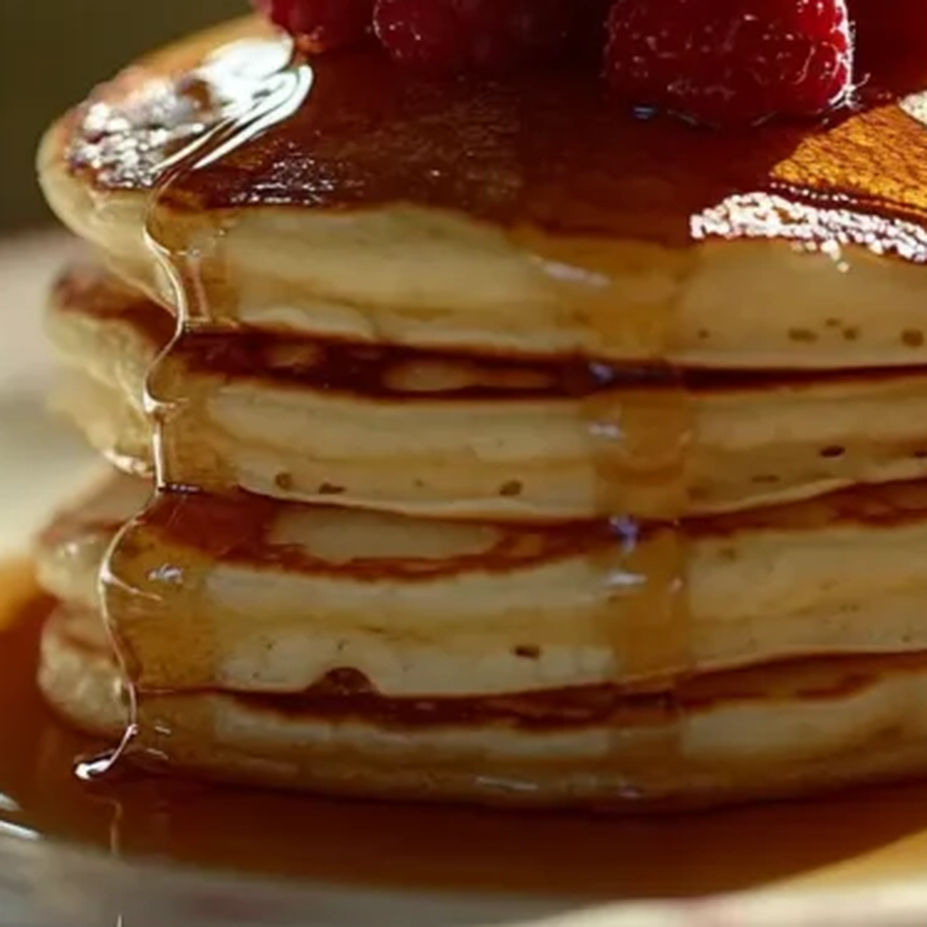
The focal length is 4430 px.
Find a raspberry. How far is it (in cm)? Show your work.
Pixel: (730, 23)
Endpoints: (609, 16), (849, 28)
Size in the image = √((849 − 609)² + (28 − 16)²) = 240 px
Actual size ≈ 2.1 cm
Depth = focal length × actual size / size in the image = 4430 × 2.1 / 240 = 38.8 cm
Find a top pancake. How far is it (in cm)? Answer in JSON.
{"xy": [648, 206], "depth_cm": 37.4}
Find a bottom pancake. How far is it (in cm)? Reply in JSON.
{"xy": [698, 713], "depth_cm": 38.1}
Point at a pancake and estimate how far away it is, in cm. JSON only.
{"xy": [735, 567], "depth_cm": 38.2}
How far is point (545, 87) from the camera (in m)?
0.395
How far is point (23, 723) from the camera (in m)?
0.402
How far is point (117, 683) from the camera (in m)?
0.397
